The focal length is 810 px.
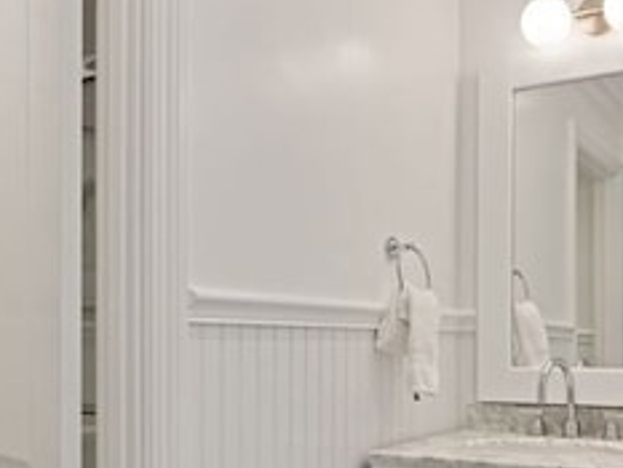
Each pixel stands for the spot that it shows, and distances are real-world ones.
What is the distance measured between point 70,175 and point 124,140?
0.42ft

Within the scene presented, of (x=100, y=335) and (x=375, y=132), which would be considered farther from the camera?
(x=375, y=132)

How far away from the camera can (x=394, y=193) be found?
218 cm

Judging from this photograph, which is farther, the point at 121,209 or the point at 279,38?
the point at 279,38

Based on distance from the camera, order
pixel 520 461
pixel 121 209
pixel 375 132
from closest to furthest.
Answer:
pixel 121 209, pixel 520 461, pixel 375 132

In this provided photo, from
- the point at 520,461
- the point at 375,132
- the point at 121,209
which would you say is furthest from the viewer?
the point at 375,132

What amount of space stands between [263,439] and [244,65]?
2.50 feet

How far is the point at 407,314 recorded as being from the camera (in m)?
2.04

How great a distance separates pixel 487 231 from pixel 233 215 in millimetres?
1068

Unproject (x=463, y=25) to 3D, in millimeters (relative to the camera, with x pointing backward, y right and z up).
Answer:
(-2603, 486, 641)

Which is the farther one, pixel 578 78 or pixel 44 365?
pixel 578 78

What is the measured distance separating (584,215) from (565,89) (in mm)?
381

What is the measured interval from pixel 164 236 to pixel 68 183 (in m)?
0.21

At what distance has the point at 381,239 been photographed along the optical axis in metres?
2.11

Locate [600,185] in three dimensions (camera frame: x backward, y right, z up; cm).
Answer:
(-235, 85, 14)

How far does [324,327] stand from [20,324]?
0.64m

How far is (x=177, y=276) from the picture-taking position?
1476 millimetres

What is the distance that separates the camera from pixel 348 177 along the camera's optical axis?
199cm

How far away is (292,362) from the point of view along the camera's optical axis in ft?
5.78

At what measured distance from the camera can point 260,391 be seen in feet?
5.48

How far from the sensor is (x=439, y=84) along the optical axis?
2.47 metres

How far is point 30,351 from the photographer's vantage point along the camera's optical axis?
156 centimetres

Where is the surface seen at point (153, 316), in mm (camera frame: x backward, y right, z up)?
(-1428, -267, -148)
